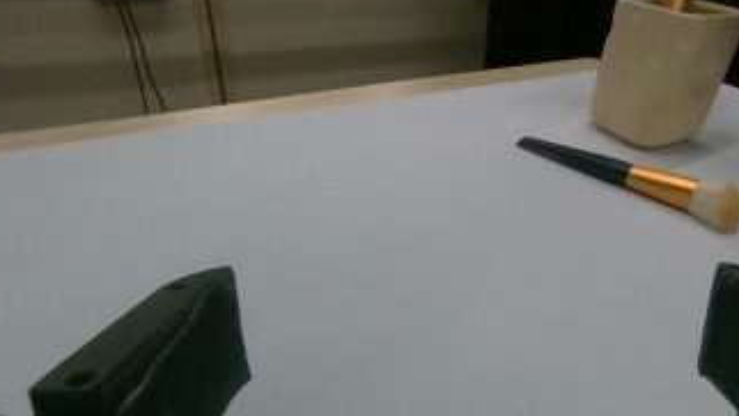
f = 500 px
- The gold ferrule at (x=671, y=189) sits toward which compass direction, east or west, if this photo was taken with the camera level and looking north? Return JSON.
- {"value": "east"}
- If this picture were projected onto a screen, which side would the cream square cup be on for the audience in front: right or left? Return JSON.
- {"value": "right"}
